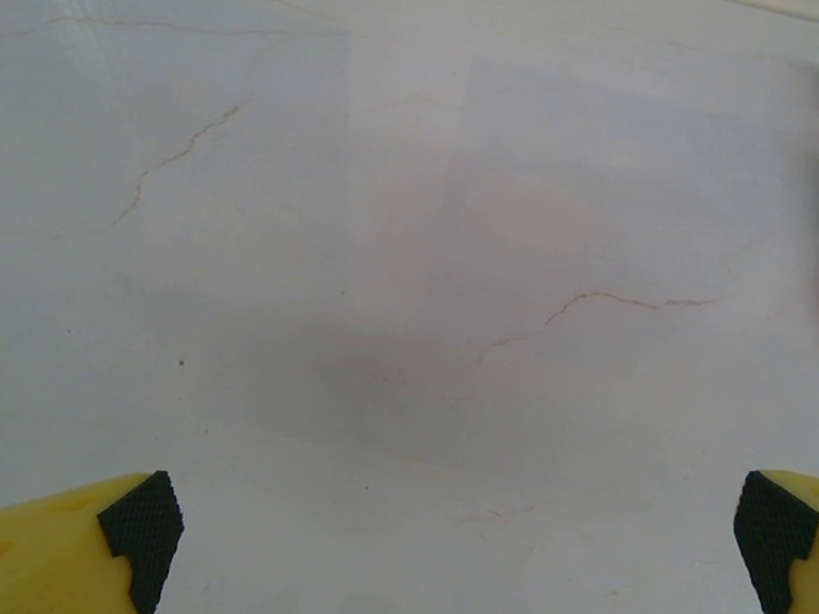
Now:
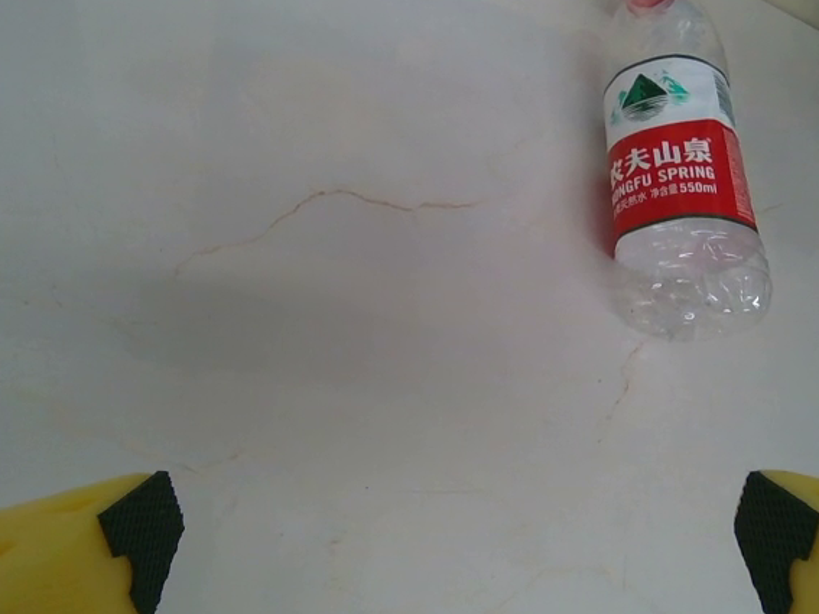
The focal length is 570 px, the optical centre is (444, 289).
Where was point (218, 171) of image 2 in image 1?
[504, 281]
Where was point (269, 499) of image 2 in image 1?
[559, 547]
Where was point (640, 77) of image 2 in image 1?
out of view
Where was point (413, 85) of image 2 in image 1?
[651, 201]
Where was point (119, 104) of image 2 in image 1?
[434, 235]
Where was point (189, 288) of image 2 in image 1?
[490, 372]
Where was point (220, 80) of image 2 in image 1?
[500, 211]
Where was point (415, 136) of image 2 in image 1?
[656, 244]
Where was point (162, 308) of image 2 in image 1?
[472, 387]
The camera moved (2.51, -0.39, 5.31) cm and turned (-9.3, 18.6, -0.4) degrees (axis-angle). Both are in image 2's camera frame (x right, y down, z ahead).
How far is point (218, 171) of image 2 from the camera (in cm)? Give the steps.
Same point in image 1: (504, 281)
Lens distortion: small
Corrected for the turn = (504, 281) rotated by (9.3, -18.6, 0.4) degrees = (316, 185)
Disparity in x = 316 − 218 = 98 px
Pixels from centre = 316 − 444 = -128 px
Depth = (focal length × move right − pixels from centre × move ahead) ÷ disparity = (570 × 2.51 − (-128) × 5.31) ÷ 98 = (1430.7 − (-679.68)) ÷ 98 = 2110.38 ÷ 98 = 21.5 cm
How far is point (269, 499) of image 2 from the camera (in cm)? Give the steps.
Same point in image 1: (559, 547)
Lens distortion: small
Corrected for the turn = (559, 547) rotated by (9.3, -18.6, 0.4) degrees = (369, 440)
Disparity in x = 369 − 269 = 100 px
Pixels from centre = 369 − 444 = -75 px
Depth = (focal length × move right − pixels from centre × move ahead) ÷ disparity = (570 × 2.51 − (-75) × 5.31) ÷ 100 = (1430.7 − (-398.25)) ÷ 100 = 1828.95 ÷ 100 = 18.3 cm
